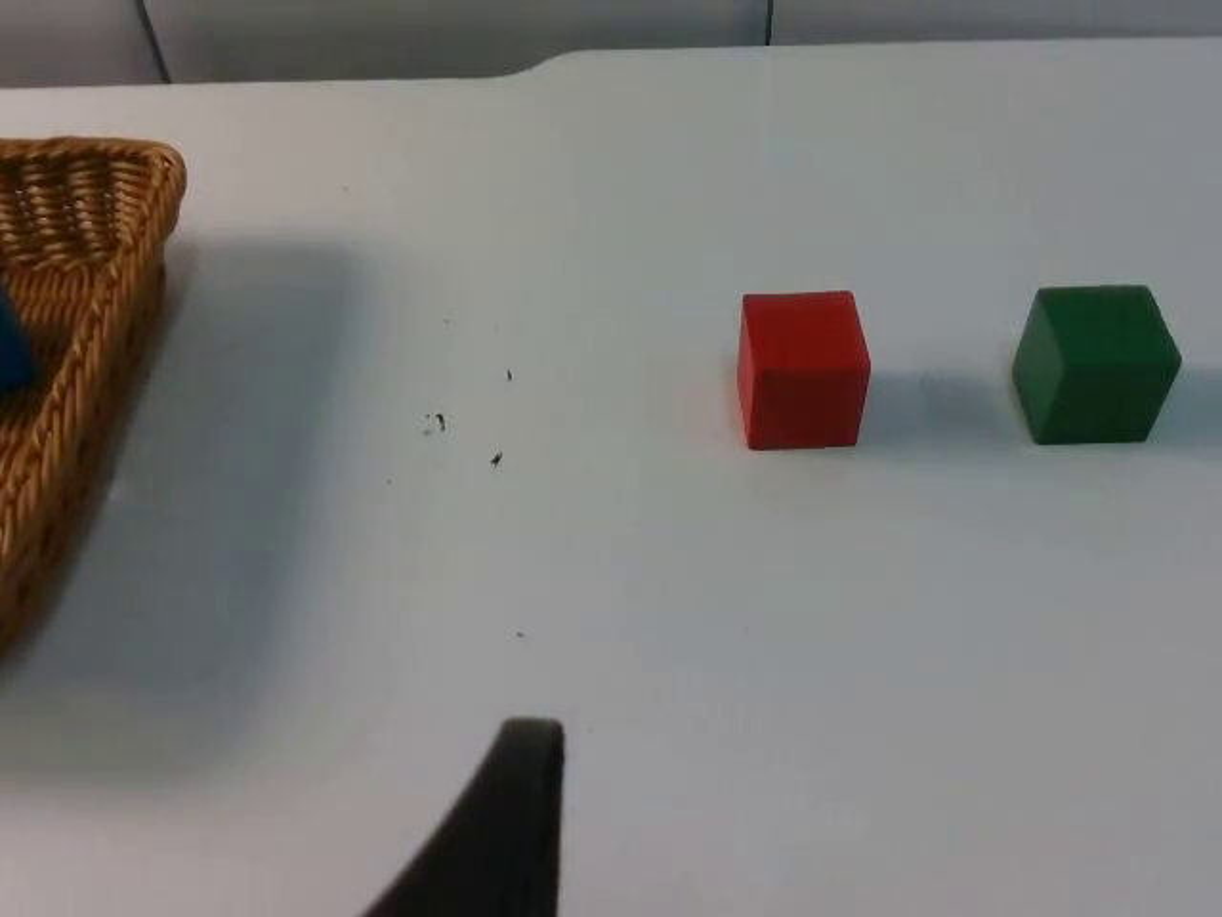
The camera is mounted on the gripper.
Query: Please work out how wide the green cube at pixel 1095,362 is. Give it in cm. Just the number.
Result: 7.6
Query: Distance of the green cube at pixel 1095,362 from the lens (cm)? Just the number.
Result: 48.3
Query: Need depth of the basket at pixel 77,383 from the camera. Give it in cm. Just the number.
Result: 46.9
